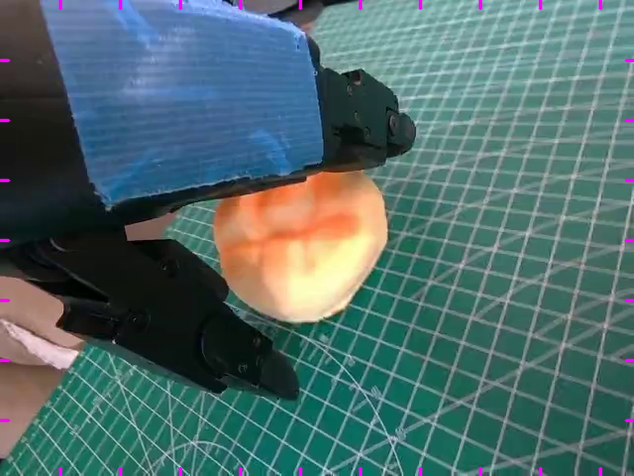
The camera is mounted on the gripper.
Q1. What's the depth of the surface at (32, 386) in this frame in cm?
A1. ~57.8cm

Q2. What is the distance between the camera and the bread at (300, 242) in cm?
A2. ~14.5cm

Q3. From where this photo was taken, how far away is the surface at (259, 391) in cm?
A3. ~10.6cm

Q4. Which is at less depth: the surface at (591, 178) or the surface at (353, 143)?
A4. The surface at (353, 143)

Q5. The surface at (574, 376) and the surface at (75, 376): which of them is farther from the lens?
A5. The surface at (75, 376)

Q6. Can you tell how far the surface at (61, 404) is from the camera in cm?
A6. ~20.9cm

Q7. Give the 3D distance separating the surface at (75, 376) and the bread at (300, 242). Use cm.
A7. ~16.6cm

